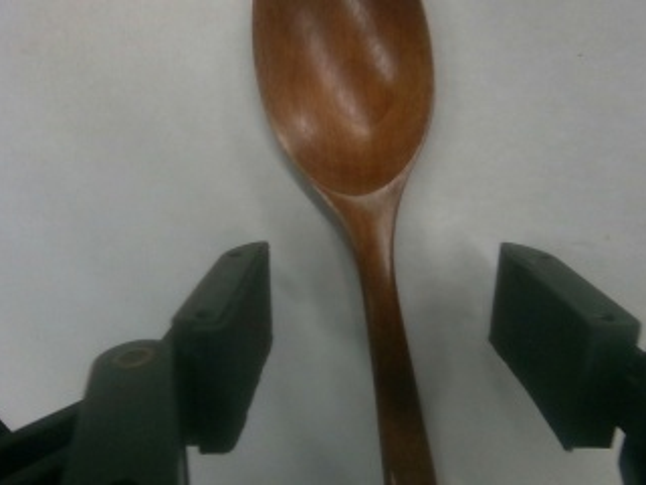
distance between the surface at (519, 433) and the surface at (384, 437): 0.05 m
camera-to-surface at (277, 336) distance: 0.12 m
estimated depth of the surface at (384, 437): 0.09 m
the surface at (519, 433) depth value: 0.12 m
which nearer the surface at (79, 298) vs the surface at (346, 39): the surface at (346, 39)
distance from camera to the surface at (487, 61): 0.11 m
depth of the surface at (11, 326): 0.13 m
